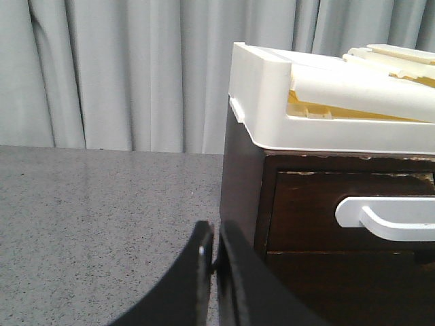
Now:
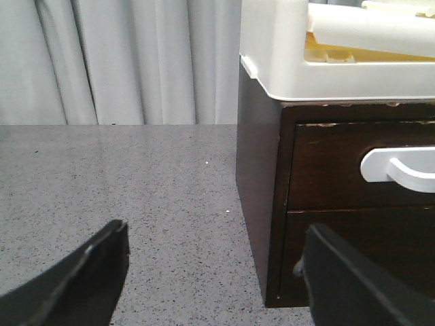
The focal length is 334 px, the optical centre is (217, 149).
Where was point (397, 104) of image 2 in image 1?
[369, 158]
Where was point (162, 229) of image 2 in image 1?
[144, 261]
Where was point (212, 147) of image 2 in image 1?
[198, 177]
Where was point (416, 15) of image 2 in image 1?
[389, 75]
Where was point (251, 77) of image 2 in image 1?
[238, 121]
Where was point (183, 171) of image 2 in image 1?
[169, 200]
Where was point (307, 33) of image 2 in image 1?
[290, 91]
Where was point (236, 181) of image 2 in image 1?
[220, 213]
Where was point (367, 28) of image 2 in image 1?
[343, 89]
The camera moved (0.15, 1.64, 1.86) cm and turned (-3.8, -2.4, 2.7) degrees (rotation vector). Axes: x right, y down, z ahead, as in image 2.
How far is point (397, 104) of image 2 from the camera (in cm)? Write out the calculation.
Same point in image 1: (369, 158)
Lens distortion: small
Corrected for the turn = (369, 158) rotated by (3.8, 2.4, -2.7) degrees = (386, 128)
Parallax in y = 128 - 104 = 24 px
Pixels from centre = 128 - 149 = -21 px
Depth = (focal length * move down - pixels from centre * move ahead) / parallax = (334 * 1.64 - (-21) * 1.86) / 24 = (547.76 - (-39.06)) / 24 = 586.82 / 24 = 24.5 cm
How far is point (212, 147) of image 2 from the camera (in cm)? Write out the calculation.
Same point in image 1: (198, 177)
Lens distortion: small
Corrected for the turn = (198, 177) rotated by (3.8, 2.4, -2.7) degrees = (213, 155)
Parallax in y = 155 - 147 = 8 px, too small to triangulate
Depth ~ 67.1 cm
